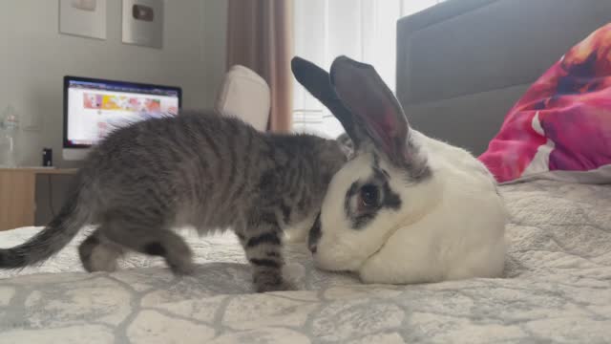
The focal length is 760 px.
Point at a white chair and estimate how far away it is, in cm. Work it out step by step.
Pixel: (244, 96)
Endpoints: (227, 72), (266, 127)
Size in pixels = sqrt((266 - 227)^2 + (127 - 72)^2) = 67 px
Actual size: about 25.1 cm
Distance = focal length * actual size / size in pixels = 760 * 25.1 / 67 = 284.7 cm
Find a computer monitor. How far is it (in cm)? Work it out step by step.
Pixel: (109, 109)
Endpoints: (64, 122), (180, 89)
Size in pixels = sqrt((180 - 64)^2 + (122 - 89)^2) = 121 px
Actual size: about 62.4 cm
Distance = focal length * actual size / size in pixels = 760 * 62.4 / 121 = 391.9 cm
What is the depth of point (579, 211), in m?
1.50
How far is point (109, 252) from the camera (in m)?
1.45
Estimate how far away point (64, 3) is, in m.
4.17
